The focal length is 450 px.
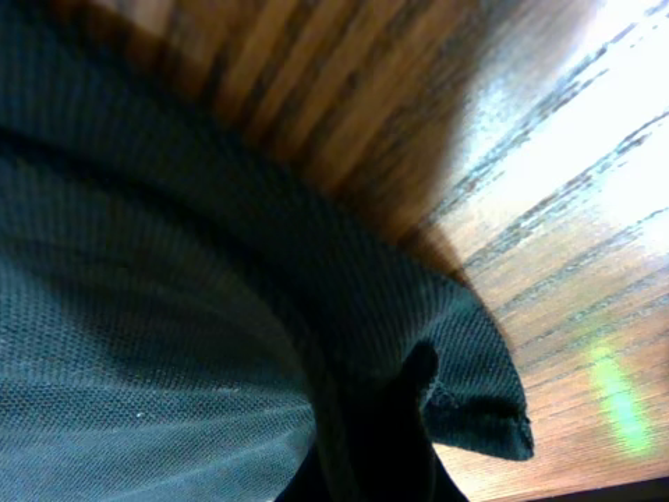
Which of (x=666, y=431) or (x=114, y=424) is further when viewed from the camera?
(x=666, y=431)

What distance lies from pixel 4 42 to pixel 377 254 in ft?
0.138

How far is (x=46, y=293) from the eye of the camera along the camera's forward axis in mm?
65

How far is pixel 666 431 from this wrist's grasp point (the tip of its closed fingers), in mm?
93

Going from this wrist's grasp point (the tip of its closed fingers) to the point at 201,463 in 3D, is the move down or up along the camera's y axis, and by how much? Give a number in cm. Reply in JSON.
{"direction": "down", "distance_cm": 1.9}

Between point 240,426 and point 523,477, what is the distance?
0.416 ft

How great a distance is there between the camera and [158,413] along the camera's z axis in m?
0.091

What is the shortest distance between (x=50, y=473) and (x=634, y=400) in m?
0.142

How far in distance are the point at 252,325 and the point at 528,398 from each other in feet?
0.224

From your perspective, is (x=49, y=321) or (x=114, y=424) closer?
(x=49, y=321)

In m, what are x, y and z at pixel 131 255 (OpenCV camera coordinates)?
(-0.026, 0.001, 0.059)

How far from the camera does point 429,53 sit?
0.125ft

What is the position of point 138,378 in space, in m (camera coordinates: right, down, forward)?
(-0.034, 0.022, 0.081)

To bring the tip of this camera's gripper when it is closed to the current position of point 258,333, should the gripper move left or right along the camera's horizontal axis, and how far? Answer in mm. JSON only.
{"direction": "left", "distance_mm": 19}

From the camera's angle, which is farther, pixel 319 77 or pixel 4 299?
pixel 4 299

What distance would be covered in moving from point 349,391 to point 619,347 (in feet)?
0.168

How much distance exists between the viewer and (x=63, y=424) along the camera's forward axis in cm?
9.1

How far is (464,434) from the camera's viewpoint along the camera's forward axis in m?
0.098

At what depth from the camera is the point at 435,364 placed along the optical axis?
0.078m

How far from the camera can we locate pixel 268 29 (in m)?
0.038

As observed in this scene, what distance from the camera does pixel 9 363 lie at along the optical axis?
0.075 m

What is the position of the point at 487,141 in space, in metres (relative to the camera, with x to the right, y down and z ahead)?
(0.016, -0.011, 0.045)

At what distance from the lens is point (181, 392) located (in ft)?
0.282

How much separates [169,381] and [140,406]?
0.011 meters

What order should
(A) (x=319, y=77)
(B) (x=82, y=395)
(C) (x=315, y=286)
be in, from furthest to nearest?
(B) (x=82, y=395) → (C) (x=315, y=286) → (A) (x=319, y=77)

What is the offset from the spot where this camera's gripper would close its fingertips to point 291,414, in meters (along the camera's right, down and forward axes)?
(-0.016, 0.001, 0.004)

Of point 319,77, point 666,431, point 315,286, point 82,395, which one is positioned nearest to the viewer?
point 319,77
